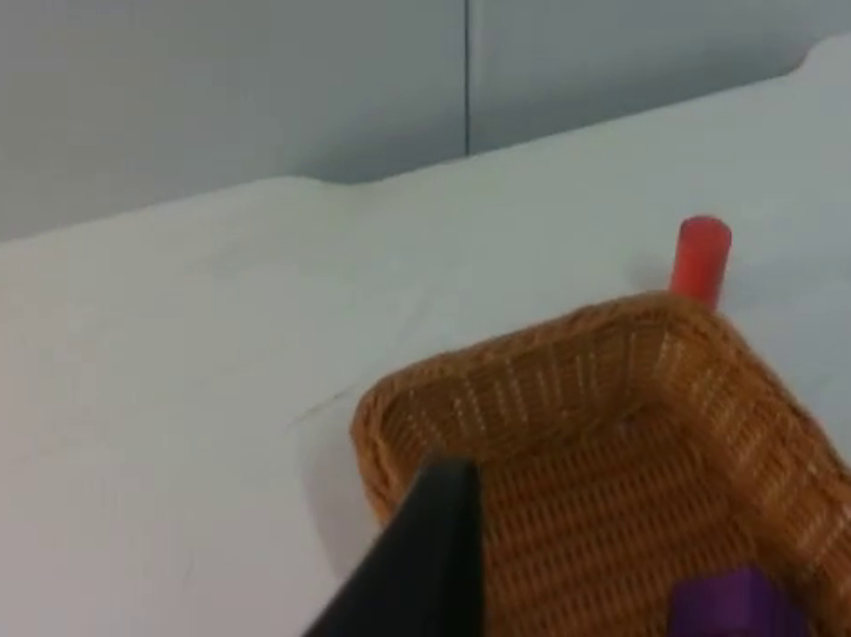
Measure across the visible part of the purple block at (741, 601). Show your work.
Real size: about 5.3 cm
Edge pixels: (670, 601), (790, 601)
Size in the image = 790 - 670 = 120 px
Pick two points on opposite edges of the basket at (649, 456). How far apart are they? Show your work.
Real size: about 14.6 cm
Edge pixels: (670, 295), (670, 589)
Size in the image = 589 - 295 = 294 px
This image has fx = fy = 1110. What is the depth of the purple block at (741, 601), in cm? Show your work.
Depth = focal length * real size / size in the image = 1110 * 5.3 / 120 = 49.0 cm
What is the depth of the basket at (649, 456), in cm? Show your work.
Depth = focal length * real size / size in the image = 1110 * 14.6 / 294 = 55.1 cm
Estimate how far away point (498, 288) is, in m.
0.676
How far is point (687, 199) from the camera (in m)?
0.742
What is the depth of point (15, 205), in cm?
70.0
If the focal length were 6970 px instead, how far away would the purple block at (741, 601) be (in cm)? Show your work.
Depth = focal length * real size / size in the image = 6970 * 5.3 / 120 = 307.8 cm
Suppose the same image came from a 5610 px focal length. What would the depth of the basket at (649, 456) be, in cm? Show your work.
Depth = focal length * real size / size in the image = 5610 * 14.6 / 294 = 278.6 cm
